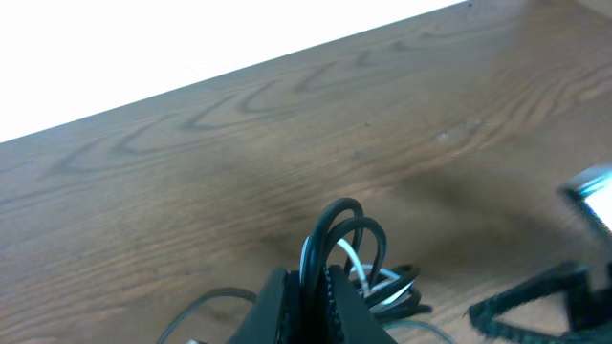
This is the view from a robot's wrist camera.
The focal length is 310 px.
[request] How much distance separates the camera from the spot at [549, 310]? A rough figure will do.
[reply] 34 centimeters
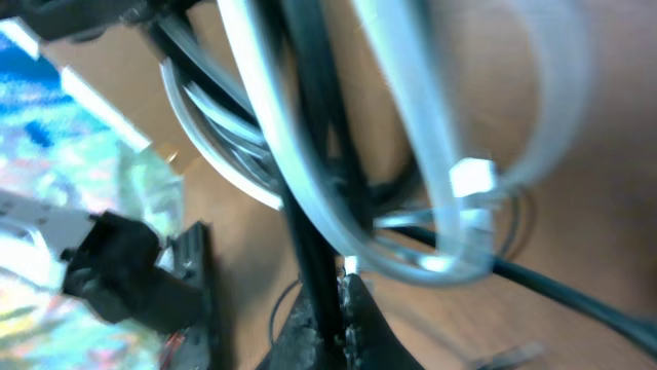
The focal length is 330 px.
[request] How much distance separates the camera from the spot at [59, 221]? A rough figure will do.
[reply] 32 centimeters
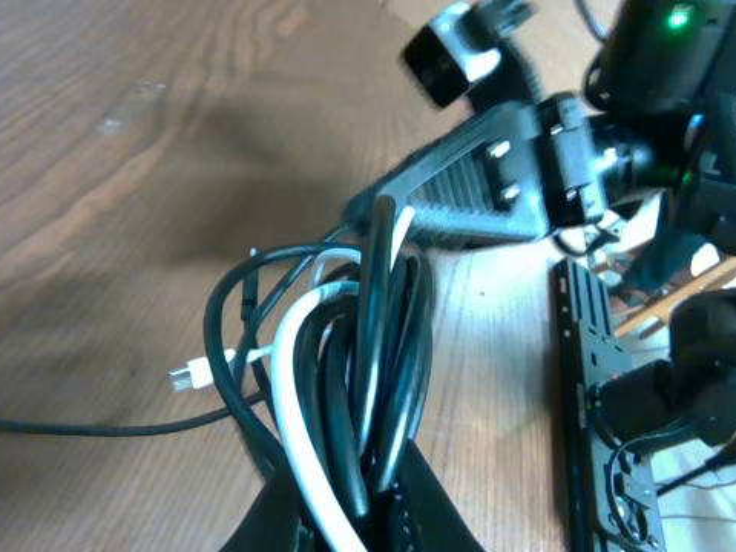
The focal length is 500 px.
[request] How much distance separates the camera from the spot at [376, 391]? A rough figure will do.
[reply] 8 centimeters
